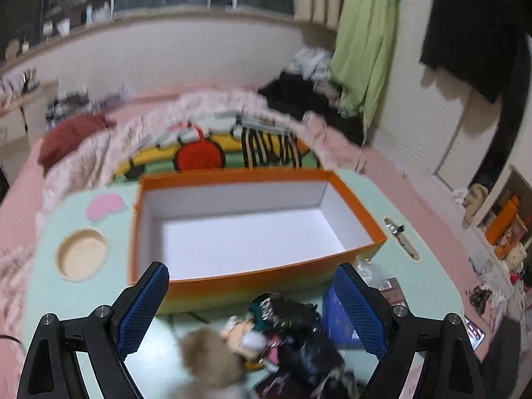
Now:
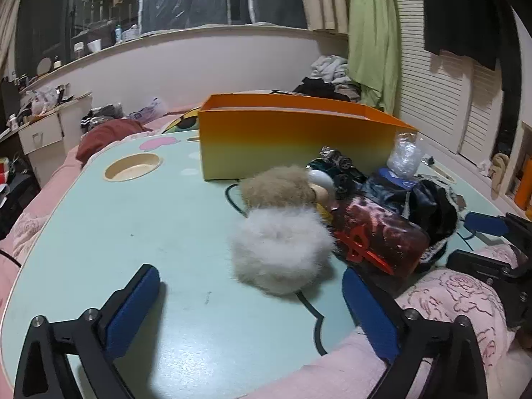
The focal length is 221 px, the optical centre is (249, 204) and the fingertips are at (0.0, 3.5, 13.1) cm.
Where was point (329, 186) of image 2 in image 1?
[260, 350]
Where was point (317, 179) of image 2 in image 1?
[248, 345]
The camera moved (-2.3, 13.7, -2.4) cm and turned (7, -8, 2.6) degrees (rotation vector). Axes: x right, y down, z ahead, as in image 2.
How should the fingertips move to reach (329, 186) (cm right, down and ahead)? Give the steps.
Same point in image 1: (260, 350)
Lens distortion: too large to triangulate
Estimated depth ≈ 14.7 cm
Right of the camera ≈ 5.6 cm
Down from the camera ≈ -1.2 cm
From the fingertips = (right, down, depth) − fingertips = (5.6, -1.2, 14.7) − (0.0, 3.5, 13.1) = (5.6, -4.7, 1.6) cm
Between the fingers? no
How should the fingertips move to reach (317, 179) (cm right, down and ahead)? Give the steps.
Same point in image 1: (248, 345)
Lens distortion: too large to triangulate
Estimated depth ≈ 14.7 cm
Right of the camera ≈ 4.7 cm
Down from the camera ≈ -1.7 cm
From the fingertips = (right, down, depth) − fingertips = (4.7, -1.7, 14.7) − (0.0, 3.5, 13.1) = (4.7, -5.2, 1.6) cm
Between the fingers? no
